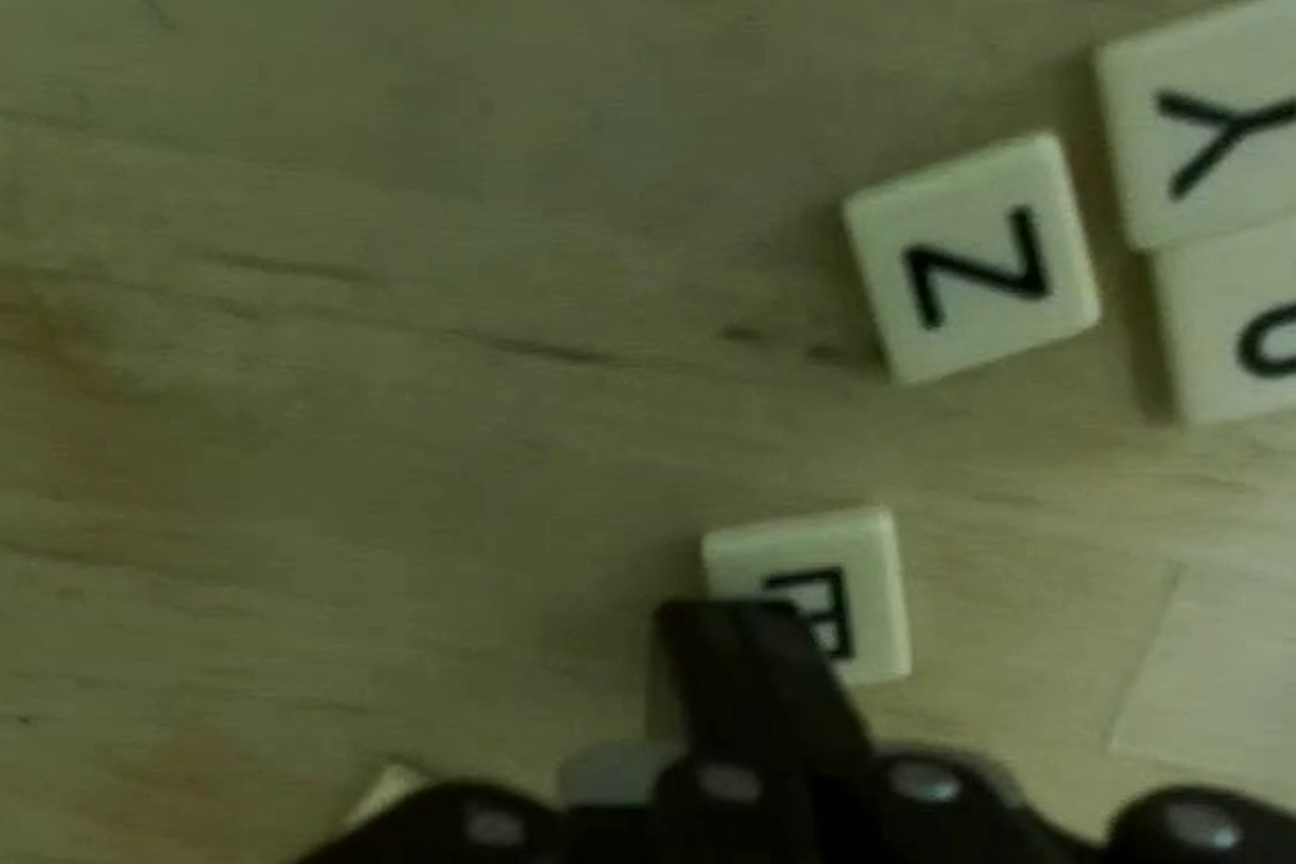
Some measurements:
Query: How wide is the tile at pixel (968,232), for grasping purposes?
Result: 0.02 meters
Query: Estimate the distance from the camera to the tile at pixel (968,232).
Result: 0.15 meters
